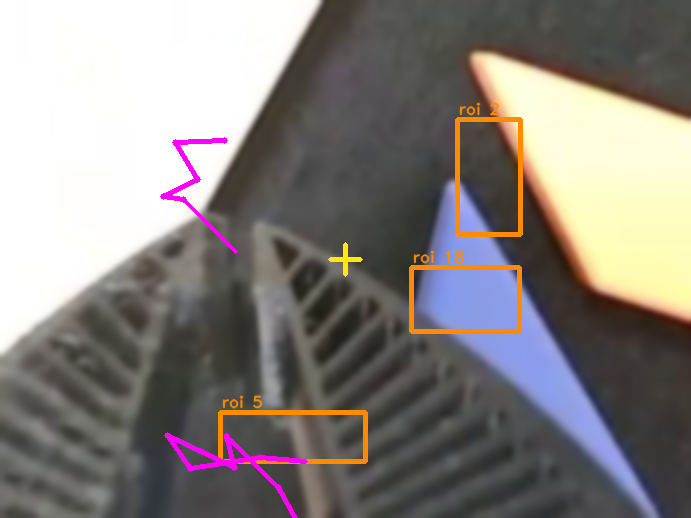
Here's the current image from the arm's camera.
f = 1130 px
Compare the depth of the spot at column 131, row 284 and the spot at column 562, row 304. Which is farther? the spot at column 562, row 304
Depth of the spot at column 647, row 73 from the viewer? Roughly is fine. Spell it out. sixteen centimetres
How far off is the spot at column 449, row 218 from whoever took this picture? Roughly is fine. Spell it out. fifteen centimetres
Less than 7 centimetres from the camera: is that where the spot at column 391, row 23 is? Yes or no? no
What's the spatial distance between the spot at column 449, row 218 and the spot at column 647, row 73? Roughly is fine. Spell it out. three centimetres
